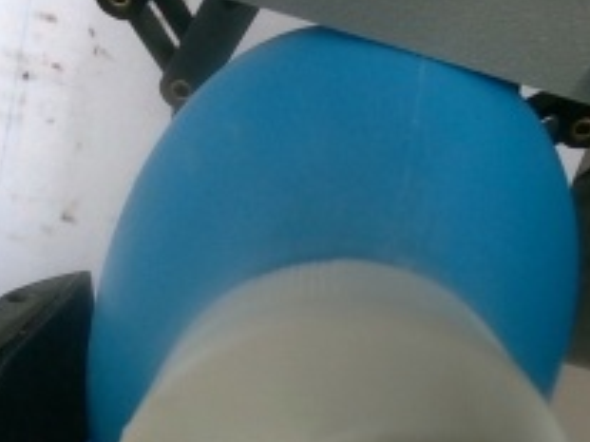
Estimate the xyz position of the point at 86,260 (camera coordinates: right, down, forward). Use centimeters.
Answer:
(-11.7, 2.3, 35.1)

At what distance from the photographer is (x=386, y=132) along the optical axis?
0.255 feet

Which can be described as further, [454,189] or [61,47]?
[61,47]

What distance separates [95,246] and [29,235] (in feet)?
0.120

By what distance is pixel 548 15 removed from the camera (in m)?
0.089

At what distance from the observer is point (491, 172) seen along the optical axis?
0.271 ft

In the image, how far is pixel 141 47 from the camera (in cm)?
32.6

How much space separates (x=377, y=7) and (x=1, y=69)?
0.303 meters

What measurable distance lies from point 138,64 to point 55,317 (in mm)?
266

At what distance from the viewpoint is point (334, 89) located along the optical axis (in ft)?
0.260

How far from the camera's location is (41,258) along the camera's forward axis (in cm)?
35.1

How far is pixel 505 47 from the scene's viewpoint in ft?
0.300

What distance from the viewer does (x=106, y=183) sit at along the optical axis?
1.119 feet

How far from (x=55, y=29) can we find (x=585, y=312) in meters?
0.419

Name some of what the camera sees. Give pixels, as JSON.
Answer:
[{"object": "bottle", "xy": [352, 172]}]

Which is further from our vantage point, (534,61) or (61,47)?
(61,47)

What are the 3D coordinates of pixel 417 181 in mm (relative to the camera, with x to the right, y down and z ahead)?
(15, -5, 76)
